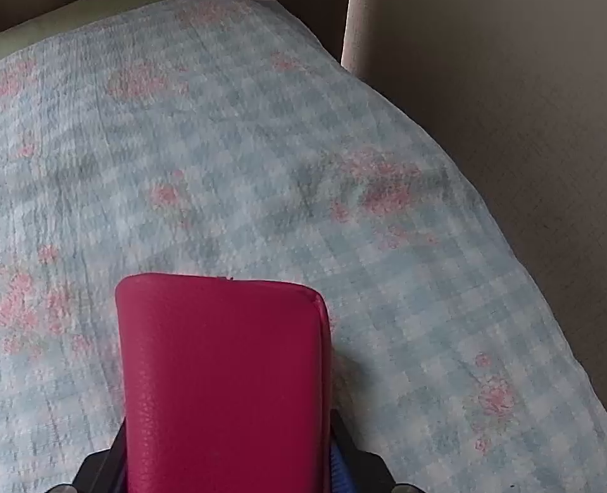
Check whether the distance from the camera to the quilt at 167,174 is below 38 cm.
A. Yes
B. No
A
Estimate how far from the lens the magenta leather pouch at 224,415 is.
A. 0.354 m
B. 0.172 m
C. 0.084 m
C
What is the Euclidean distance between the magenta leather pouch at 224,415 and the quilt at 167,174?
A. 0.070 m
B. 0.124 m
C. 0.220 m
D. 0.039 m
B
